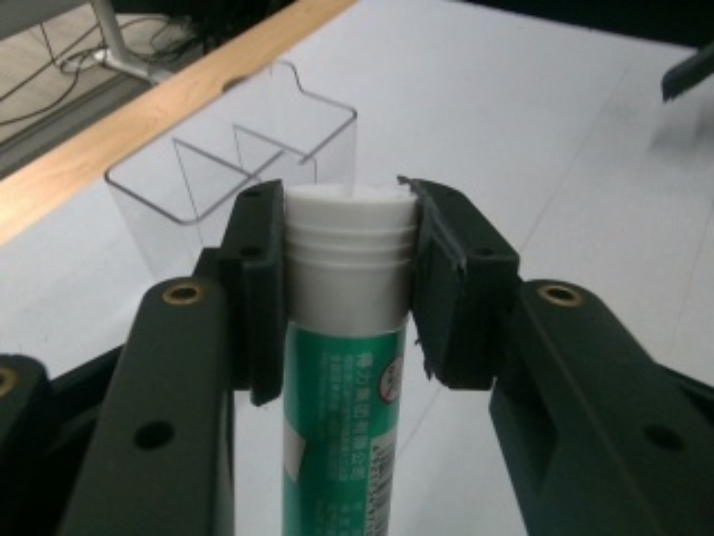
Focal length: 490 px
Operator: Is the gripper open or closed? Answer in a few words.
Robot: Closed around an object
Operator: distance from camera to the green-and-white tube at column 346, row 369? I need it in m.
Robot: 0.102
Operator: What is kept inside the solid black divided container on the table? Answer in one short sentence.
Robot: The divided container is clear and see-through, not solid black, and it looks empty.
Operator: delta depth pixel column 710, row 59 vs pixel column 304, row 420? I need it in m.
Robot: 0.258
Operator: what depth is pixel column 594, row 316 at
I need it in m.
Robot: 0.077
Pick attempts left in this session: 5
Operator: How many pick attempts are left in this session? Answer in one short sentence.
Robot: There are 5 pick attempts left in this session.
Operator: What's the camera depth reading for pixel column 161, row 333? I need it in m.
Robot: 0.067
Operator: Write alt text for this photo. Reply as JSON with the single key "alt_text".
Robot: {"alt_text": "A dark robot gripper holding a green tube with a white cap above a pale tabletop, with a clear divided container behind it."}
